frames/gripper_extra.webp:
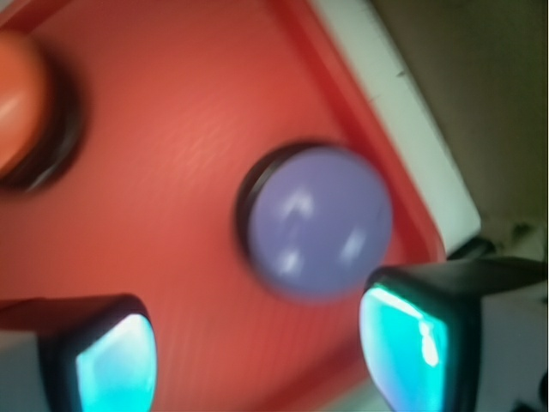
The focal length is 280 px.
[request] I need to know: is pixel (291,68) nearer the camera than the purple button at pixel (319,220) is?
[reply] No
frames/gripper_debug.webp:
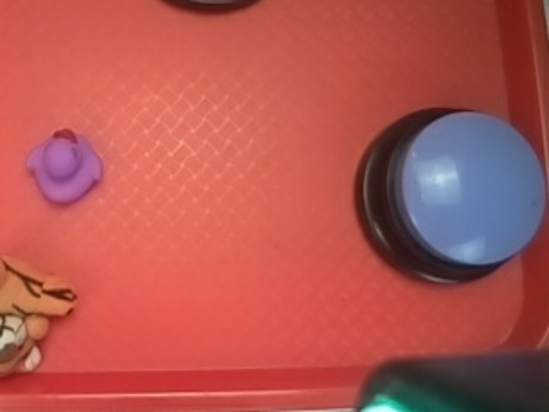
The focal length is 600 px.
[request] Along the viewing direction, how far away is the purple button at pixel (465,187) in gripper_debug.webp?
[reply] 28.8cm
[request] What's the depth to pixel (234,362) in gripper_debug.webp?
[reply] 28.9cm
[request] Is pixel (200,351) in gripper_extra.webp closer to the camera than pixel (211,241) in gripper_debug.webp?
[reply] Yes
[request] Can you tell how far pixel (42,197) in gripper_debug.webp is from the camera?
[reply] 27.7cm
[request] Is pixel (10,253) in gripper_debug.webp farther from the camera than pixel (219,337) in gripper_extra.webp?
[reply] Yes
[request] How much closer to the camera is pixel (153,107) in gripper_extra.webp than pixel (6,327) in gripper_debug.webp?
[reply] 8.6cm
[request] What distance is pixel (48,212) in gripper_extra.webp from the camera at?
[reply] 15.7cm
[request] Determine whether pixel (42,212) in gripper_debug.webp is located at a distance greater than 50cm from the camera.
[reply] No
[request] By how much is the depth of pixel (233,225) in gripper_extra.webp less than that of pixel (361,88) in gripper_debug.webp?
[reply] 15.8cm
